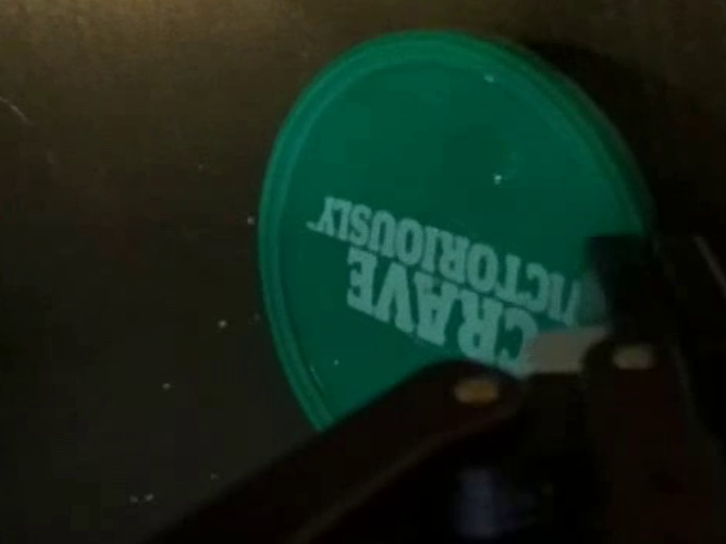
does the point at (x=57, y=315) sit closer to the lens than the lid near (x=444, y=161) does
A) No B) Yes
A
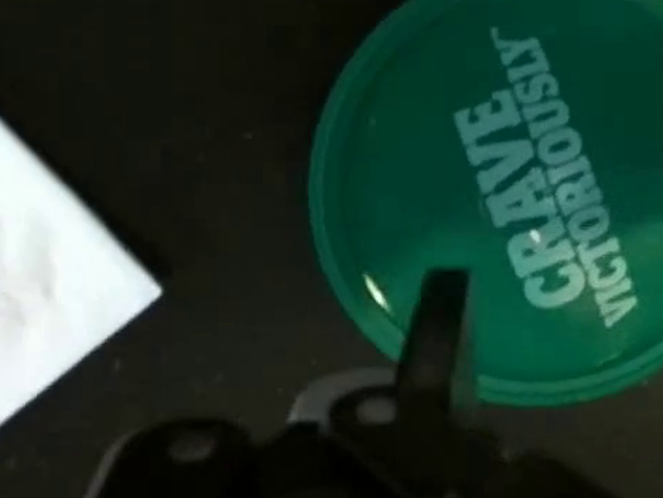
does the point at (x=222, y=466) sit closer to the lens than the green lid near (x=559, y=173) does
A) Yes B) No
A
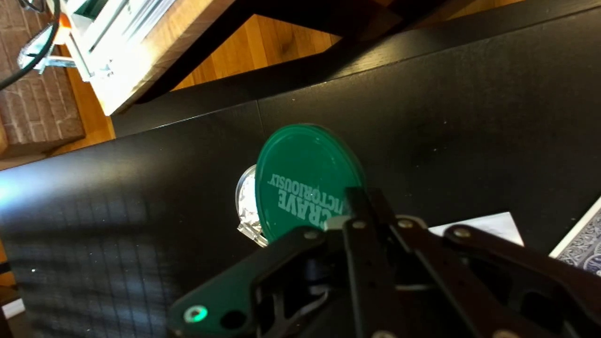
does the point at (x=492, y=313) sit closer to the lens than the jar near (x=246, y=195) does
A) Yes B) No
A
